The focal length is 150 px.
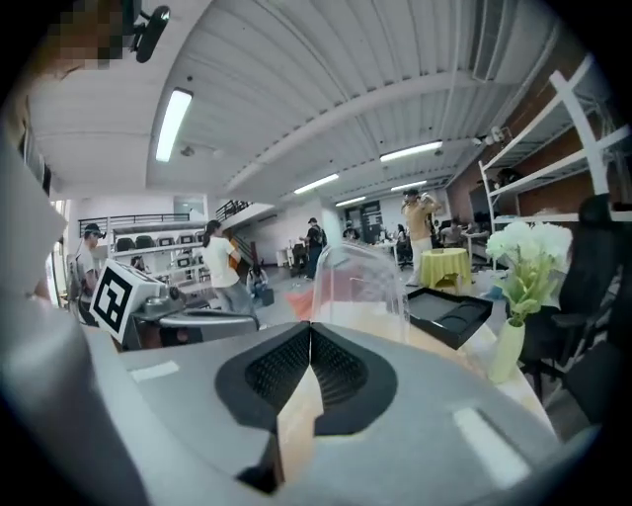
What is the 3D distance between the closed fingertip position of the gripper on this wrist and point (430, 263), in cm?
204.0

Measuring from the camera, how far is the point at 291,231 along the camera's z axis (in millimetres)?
5572

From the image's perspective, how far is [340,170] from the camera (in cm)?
368.9

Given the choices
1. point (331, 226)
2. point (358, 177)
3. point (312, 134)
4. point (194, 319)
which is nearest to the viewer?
point (194, 319)

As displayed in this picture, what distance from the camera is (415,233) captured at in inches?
84.23

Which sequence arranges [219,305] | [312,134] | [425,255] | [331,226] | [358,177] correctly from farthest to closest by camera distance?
[331,226], [358,177], [219,305], [312,134], [425,255]

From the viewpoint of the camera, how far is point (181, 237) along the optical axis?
2158 millimetres

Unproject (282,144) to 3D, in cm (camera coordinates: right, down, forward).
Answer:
(-48.0, -168.8, 211.9)

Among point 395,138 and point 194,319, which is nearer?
point 194,319

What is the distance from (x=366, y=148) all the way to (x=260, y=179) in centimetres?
264.0

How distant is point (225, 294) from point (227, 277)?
0.248m

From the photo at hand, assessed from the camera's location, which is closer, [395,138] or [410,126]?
[410,126]

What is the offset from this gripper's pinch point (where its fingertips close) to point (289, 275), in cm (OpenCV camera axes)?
(-80.6, 91.1, 514.6)

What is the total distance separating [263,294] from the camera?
275.5 cm

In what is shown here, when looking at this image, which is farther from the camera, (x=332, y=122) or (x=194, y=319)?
(x=332, y=122)

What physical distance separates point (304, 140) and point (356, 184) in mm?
3177

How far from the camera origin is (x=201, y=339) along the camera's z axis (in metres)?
0.114

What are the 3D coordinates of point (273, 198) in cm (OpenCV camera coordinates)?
(-134.6, -171.6, 485.5)

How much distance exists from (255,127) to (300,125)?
0.696 meters

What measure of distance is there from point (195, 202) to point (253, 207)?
2166 mm

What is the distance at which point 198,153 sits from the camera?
1948 millimetres

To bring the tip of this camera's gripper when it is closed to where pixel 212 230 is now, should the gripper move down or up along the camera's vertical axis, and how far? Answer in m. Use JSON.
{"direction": "up", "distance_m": 0.262}

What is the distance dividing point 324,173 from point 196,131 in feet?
9.999

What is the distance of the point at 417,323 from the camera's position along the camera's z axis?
364 millimetres

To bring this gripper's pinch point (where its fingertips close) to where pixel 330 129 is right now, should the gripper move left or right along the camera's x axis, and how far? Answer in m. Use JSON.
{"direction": "right", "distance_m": 0.308}

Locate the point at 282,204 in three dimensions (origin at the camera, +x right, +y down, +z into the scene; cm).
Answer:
(-104.6, -156.9, 510.1)

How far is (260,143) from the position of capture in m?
2.188
